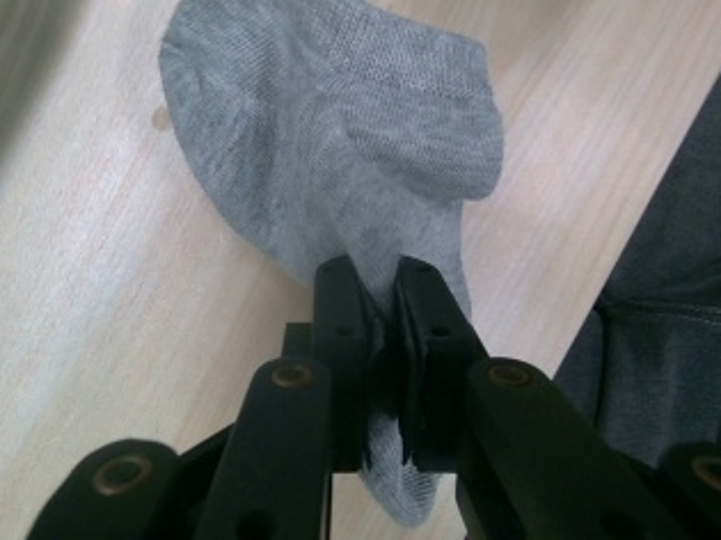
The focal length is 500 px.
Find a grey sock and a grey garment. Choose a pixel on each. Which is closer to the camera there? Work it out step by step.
Grey sock: pixel (337, 120), depth ≈ 10.2 cm
Grey garment: pixel (644, 376), depth ≈ 27.1 cm
Compare the depths: 10.2 < 27.1
Closer to the camera: grey sock
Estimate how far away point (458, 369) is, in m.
0.08
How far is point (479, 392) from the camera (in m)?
0.07
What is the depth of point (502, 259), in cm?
16.2
